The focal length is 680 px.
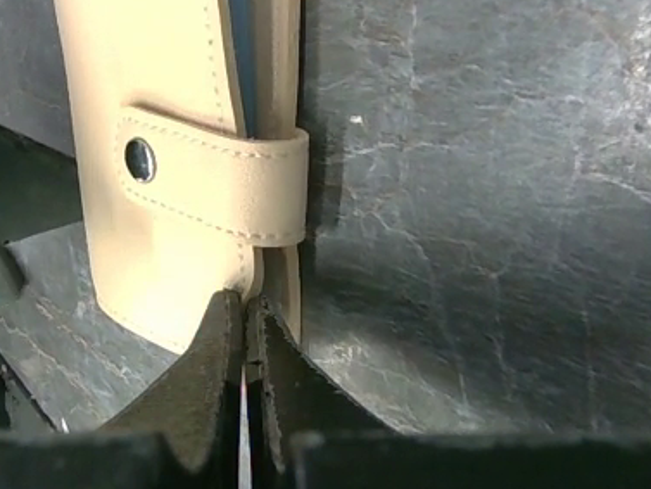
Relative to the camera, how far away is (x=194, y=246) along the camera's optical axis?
0.485ft

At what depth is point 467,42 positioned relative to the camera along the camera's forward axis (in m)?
0.108

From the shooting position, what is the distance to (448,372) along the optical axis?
0.424 feet

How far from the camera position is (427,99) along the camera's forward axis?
0.380ft

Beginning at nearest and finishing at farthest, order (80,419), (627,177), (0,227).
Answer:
(627,177)
(0,227)
(80,419)

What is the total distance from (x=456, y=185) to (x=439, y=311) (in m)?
0.024

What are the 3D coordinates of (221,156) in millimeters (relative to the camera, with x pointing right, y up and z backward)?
(-20, 17, -128)

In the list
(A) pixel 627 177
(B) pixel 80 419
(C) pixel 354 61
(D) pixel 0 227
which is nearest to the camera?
(A) pixel 627 177

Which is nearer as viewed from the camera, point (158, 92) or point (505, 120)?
point (505, 120)

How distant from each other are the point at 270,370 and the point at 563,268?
0.047 m

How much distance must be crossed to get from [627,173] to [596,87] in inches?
0.50

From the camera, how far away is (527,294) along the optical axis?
113 millimetres

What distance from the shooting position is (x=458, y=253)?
0.394ft

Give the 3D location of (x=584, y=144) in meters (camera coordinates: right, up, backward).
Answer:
(0.037, 0.014, -0.100)

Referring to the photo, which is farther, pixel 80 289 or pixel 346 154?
pixel 80 289

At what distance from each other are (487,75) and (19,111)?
0.632 feet

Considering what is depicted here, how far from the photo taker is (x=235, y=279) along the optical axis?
0.471ft

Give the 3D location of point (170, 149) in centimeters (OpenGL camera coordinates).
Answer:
(-3.2, 1.9, -13.5)

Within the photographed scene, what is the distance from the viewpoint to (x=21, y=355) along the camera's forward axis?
0.313m

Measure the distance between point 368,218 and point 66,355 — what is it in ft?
0.606

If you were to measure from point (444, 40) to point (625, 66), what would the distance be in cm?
2.8

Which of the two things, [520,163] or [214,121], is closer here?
[520,163]

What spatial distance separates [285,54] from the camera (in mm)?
129
